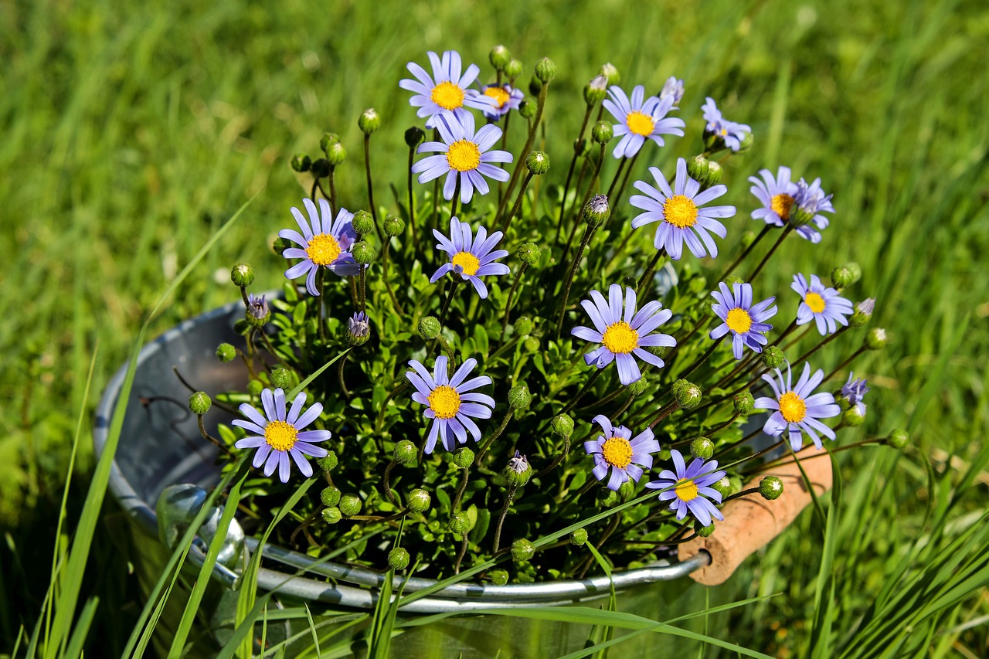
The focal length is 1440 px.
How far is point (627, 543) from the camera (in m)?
0.517
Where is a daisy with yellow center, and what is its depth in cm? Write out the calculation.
Position in the image: (623, 331)
Edge pixels: (590, 292), (660, 367)
Size in pixels = sqrt((660 - 590)**2 + (367 - 292)**2) = 103 px
True size ~ 3.3 cm
Distance from the camera = focal length * true size / size in pixels = 1440 * 3.3 / 103 = 46.1 cm
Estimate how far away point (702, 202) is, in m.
0.481
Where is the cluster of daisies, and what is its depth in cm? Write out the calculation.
Position in the image: (604, 313)
Edge pixels: (288, 273), (866, 303)
Size in pixels = sqrt((866 - 288)**2 + (303 - 273)**2) = 579 px
True size ~ 19.3 cm
Distance from the camera = focal length * true size / size in pixels = 1440 * 19.3 / 579 = 48.0 cm
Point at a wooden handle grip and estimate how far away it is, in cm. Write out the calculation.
Position in the image: (758, 518)
Edge pixels: (691, 577), (827, 456)
Size in pixels = sqrt((827 - 691)**2 + (577 - 456)**2) = 182 px
True size ~ 6.6 cm
Distance from the camera = focal length * true size / size in pixels = 1440 * 6.6 / 182 = 52.2 cm
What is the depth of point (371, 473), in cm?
50.6
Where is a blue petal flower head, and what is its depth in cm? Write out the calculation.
Position in the image: (681, 213)
Edge pixels: (636, 181), (724, 236)
Size in pixels = sqrt((724 - 636)**2 + (236 - 181)**2) = 104 px
True size ~ 3.5 cm
Distance from the camera = focal length * true size / size in pixels = 1440 * 3.5 / 104 = 48.5 cm
